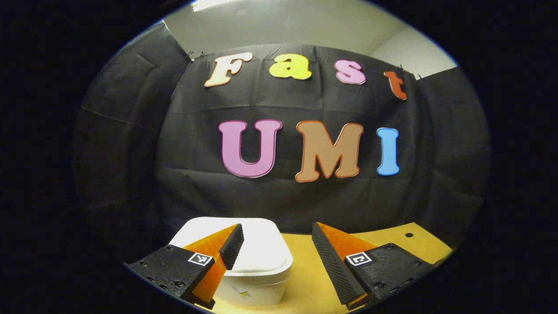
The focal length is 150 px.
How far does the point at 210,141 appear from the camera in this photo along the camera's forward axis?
663mm

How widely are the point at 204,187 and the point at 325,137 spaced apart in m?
0.68

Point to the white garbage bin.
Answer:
[255,263]

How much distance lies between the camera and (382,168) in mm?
593

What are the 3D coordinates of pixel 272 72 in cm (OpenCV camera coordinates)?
(-3.6, -52.8, 64.6)

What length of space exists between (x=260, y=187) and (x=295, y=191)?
16.9 centimetres

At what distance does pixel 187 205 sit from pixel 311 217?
70.5 cm

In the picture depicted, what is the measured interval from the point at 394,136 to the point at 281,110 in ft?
2.05

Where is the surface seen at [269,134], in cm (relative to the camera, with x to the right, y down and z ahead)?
(-4.4, -11.6, 63.8)

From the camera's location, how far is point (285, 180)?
64.9 cm

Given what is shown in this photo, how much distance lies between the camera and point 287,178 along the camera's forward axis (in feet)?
2.12

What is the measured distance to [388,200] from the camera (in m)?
0.58

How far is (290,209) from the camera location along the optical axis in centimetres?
65.9

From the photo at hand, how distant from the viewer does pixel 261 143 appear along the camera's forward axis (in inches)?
25.40

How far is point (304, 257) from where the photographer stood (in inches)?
15.81
